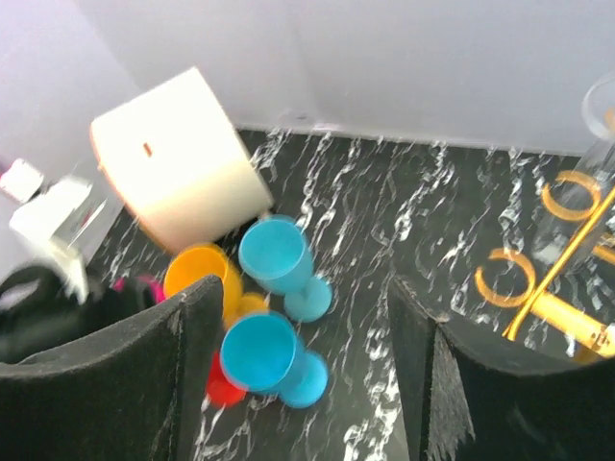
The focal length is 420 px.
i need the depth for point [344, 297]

about 62.8 cm

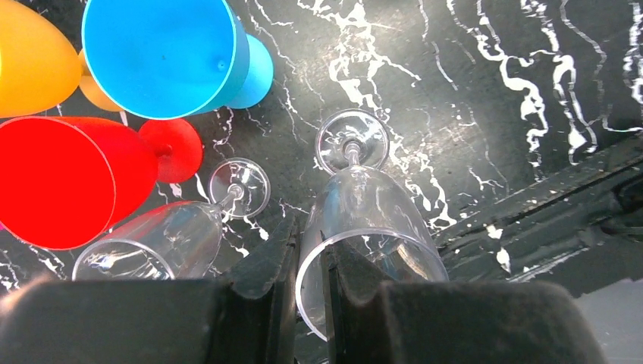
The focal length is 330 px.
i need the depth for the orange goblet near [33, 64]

about 20.3 cm

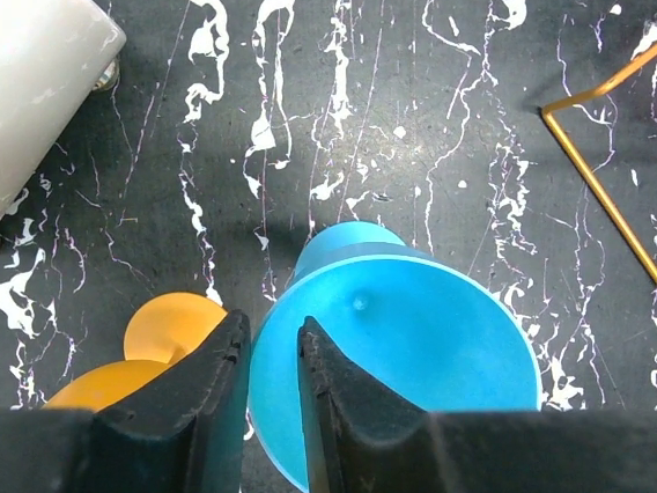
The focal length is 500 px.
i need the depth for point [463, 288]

about 15.8 cm

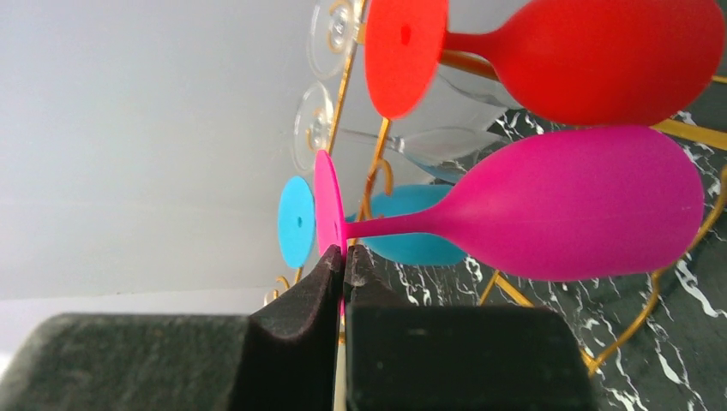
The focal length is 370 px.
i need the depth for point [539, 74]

about 17.3 cm

